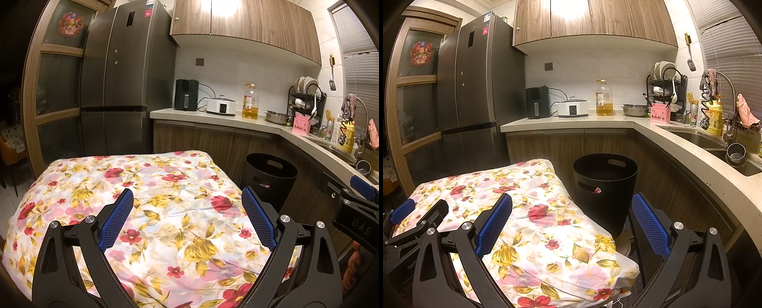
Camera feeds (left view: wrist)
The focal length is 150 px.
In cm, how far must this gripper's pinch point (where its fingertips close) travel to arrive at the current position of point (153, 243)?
19.2

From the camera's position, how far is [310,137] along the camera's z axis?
0.76 meters

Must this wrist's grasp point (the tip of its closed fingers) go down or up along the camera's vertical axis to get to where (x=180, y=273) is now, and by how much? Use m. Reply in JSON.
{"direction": "down", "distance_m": 0.181}

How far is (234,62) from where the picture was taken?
1.27m

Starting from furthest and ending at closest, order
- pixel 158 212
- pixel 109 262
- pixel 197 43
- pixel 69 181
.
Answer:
pixel 197 43 → pixel 69 181 → pixel 158 212 → pixel 109 262

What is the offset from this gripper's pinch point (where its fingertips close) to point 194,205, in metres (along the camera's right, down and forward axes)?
(0.018, 0.106, 0.222)

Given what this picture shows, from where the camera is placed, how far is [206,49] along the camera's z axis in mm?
1271

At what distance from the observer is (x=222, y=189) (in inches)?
17.46

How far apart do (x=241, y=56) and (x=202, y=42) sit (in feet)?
1.44

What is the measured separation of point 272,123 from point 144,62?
1139 millimetres

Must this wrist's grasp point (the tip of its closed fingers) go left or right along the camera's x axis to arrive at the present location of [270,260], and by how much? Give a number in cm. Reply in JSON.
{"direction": "right", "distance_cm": 3.9}

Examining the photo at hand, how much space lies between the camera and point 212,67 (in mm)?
1339

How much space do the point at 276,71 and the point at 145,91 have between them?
138.2cm

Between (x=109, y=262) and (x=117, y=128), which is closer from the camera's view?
(x=109, y=262)

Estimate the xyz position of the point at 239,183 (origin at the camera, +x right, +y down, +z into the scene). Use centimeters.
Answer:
(41.9, 26.0, 110.3)

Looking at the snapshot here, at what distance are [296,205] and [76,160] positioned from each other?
108.3cm

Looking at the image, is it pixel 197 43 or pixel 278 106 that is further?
pixel 278 106

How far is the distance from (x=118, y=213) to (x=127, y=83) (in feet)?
3.32

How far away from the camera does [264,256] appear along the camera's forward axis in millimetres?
210

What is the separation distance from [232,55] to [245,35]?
1.241 ft

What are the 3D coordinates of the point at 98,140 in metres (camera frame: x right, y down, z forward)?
(-0.761, -0.089, 1.070)

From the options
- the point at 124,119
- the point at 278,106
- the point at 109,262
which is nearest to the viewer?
the point at 109,262

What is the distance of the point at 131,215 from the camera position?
287 millimetres

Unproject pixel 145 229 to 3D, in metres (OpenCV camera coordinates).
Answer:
(-0.090, 0.166, 0.264)

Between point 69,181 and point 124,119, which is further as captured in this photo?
point 124,119

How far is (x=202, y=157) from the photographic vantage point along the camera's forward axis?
0.67 metres

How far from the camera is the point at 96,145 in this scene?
1.09 meters
